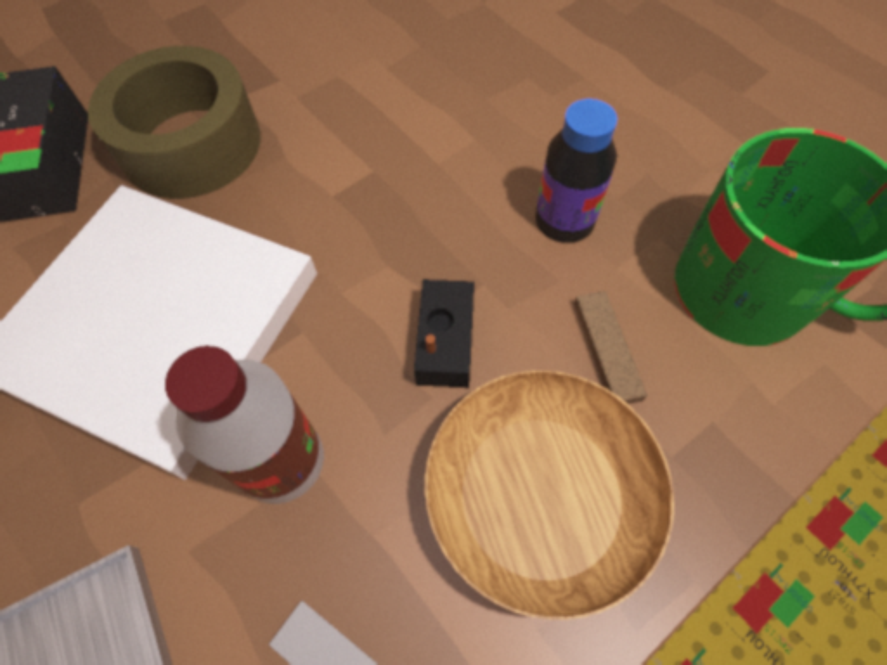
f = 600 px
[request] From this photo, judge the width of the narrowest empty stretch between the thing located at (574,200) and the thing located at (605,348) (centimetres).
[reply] 4.8
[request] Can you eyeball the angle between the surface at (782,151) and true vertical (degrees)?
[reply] 0
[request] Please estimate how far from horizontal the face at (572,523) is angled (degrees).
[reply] 0
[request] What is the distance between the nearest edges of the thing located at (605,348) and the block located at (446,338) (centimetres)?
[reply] 6.7
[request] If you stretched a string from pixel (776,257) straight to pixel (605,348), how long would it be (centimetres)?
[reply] 10.9
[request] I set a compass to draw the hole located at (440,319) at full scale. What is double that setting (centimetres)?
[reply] 1.7
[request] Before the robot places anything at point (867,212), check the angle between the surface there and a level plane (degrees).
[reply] 89
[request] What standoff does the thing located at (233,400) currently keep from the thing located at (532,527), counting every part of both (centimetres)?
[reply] 6.4
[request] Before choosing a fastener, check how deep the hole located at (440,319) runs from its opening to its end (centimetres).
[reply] 0.9
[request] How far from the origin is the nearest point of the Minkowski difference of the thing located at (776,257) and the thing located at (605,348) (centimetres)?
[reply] 4.9
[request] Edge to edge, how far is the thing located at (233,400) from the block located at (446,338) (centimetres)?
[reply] 6.7
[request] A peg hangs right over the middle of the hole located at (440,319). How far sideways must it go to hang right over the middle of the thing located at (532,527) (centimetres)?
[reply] 11.9
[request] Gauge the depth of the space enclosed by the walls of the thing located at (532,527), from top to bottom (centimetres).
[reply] 2.9
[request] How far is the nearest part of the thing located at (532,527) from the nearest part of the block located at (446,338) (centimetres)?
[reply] 1.4
